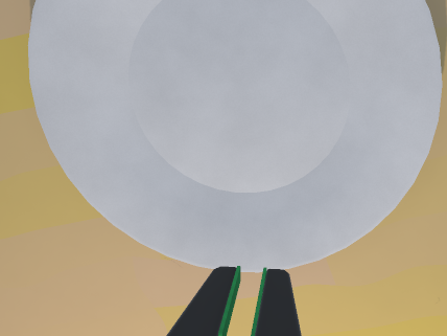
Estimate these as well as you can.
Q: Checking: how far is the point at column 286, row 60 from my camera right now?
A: About 286 millimeters
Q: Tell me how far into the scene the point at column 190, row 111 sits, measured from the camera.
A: About 313 millimeters
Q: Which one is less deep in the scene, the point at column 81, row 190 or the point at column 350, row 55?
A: The point at column 350, row 55
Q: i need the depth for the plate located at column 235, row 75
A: About 297 millimeters
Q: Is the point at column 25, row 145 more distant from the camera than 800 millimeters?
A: No
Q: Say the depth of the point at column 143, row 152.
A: About 329 millimeters
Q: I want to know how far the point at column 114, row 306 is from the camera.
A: About 398 millimeters
